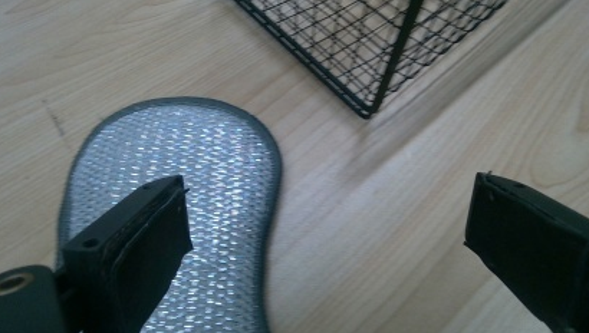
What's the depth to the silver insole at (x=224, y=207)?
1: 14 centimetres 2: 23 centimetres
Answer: 1
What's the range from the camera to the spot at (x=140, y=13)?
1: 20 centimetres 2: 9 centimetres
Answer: 1
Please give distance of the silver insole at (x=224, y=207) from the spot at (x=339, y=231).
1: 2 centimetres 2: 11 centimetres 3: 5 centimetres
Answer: 3
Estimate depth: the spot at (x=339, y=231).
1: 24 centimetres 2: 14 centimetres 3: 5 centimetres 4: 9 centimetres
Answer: 2
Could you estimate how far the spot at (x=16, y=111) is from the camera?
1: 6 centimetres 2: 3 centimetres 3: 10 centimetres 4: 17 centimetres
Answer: 4
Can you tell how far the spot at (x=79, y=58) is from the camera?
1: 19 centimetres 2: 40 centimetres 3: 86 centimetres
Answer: 1
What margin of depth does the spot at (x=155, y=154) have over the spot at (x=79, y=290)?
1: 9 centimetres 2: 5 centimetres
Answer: 1
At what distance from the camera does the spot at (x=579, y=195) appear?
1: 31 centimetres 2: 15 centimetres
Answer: 2
